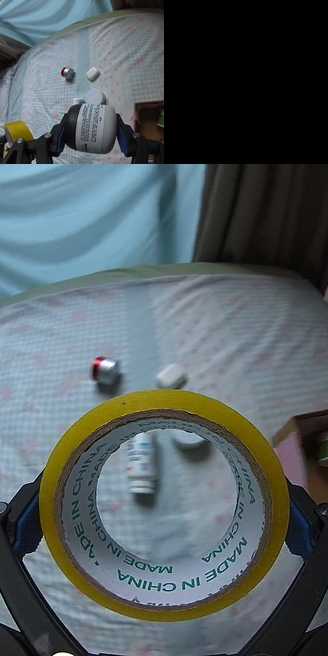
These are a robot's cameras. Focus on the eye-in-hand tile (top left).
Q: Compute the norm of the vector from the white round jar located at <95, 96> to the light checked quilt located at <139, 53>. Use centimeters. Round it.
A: 26 cm
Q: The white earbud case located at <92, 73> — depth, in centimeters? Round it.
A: 42 cm
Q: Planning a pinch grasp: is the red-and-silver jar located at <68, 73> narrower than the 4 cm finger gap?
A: Nope
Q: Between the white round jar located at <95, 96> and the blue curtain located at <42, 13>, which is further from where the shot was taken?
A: The blue curtain
